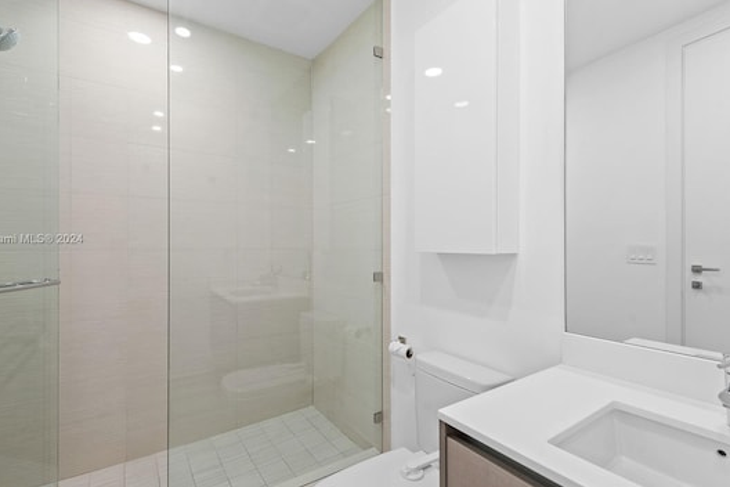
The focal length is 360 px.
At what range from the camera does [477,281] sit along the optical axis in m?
1.42

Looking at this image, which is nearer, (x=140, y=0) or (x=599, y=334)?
(x=599, y=334)

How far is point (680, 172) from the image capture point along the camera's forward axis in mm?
955

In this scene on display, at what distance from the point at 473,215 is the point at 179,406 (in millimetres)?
1369

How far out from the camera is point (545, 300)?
1.21m

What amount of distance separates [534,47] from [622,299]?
0.85 metres

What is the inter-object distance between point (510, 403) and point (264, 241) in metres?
1.14

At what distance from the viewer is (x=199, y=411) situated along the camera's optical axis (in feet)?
4.77

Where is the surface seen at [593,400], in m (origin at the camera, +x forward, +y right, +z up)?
(0.92, 0.57, -0.39)

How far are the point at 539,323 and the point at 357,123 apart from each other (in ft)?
4.07

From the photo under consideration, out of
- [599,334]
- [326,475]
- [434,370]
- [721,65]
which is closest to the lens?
[721,65]

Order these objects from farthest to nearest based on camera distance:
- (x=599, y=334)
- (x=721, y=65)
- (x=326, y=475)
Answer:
(x=326, y=475) > (x=599, y=334) > (x=721, y=65)

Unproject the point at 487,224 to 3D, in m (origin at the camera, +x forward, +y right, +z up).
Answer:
(1.24, 0.41, 0.06)

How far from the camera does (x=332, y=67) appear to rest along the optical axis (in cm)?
175

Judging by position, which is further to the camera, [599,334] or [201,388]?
[201,388]

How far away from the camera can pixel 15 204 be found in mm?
1426

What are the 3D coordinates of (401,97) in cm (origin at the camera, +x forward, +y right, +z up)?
(176, 18, 72)

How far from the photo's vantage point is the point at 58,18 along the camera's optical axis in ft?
5.44

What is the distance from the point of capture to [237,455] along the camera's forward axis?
1510 millimetres

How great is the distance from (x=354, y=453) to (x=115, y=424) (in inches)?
50.5

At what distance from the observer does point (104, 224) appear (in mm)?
1820

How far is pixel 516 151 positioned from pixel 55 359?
7.40 ft

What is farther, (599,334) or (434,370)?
(434,370)
